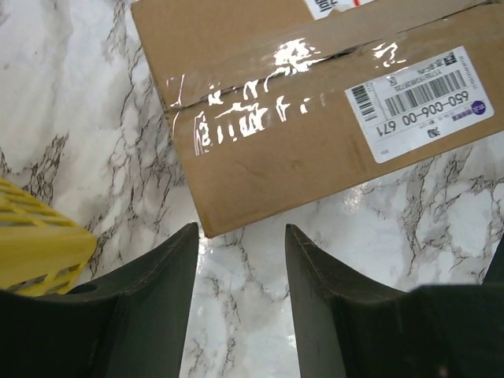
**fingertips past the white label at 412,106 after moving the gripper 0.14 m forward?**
Yes.

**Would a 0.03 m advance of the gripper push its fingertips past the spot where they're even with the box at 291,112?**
No.

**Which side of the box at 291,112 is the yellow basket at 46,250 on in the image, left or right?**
Left.

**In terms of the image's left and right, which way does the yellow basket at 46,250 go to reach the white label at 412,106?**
Right.

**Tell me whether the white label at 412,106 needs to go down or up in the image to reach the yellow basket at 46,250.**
Down.

